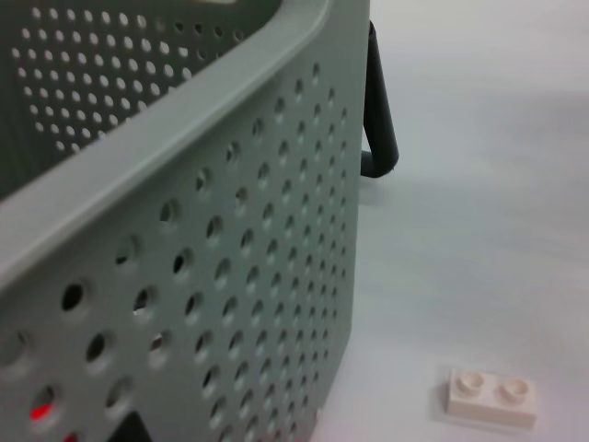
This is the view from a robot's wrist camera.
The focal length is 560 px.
Camera distance of the spot at pixel (108, 267) in cm?
Answer: Looking through the camera, the spot at pixel (108, 267) is about 7.8 centimeters away.
How far away does the white block near (490, 399) sit from the point where this was shot in cm?
Answer: The camera is separated from the white block near (490, 399) by 21.1 centimeters.
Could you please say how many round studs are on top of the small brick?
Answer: Two studs
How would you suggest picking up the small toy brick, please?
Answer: Grip it gently by its two long sides and lift it straight up.
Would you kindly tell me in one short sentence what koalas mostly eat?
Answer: Koalas mostly eat eucalyptus leaves.
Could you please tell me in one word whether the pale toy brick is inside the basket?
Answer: No
